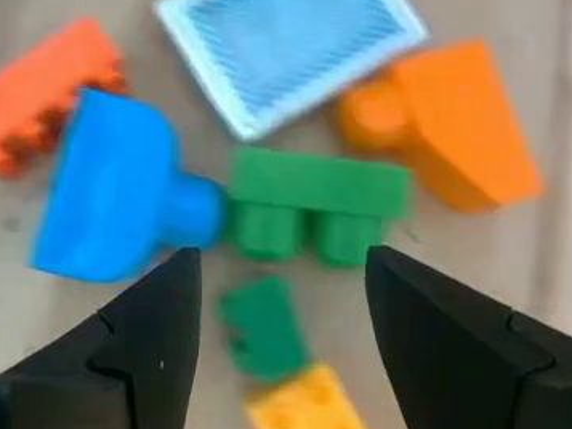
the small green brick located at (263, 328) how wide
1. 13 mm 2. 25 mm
2

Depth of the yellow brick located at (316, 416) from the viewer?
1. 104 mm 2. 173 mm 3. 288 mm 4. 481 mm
2

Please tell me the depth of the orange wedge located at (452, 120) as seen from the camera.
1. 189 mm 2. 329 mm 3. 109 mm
1

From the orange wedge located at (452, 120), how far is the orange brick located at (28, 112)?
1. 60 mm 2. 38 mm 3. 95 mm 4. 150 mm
4

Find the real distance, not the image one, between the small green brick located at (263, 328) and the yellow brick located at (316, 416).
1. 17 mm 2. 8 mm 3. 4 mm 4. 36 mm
4

